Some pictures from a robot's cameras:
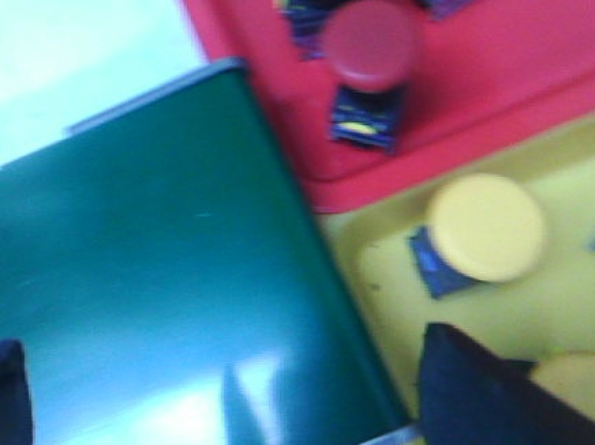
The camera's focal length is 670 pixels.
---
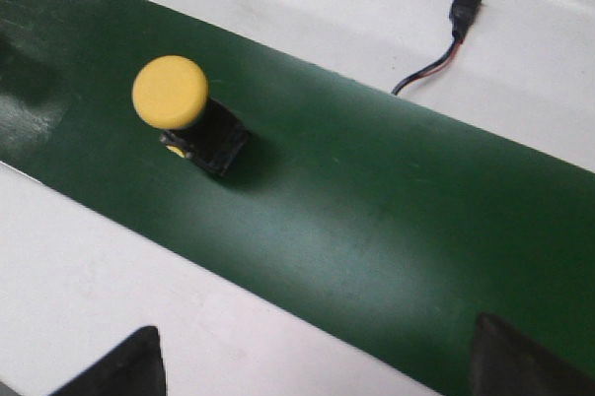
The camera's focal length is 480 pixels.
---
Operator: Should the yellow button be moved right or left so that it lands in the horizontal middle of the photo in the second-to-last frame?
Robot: left
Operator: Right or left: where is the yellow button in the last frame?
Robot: left
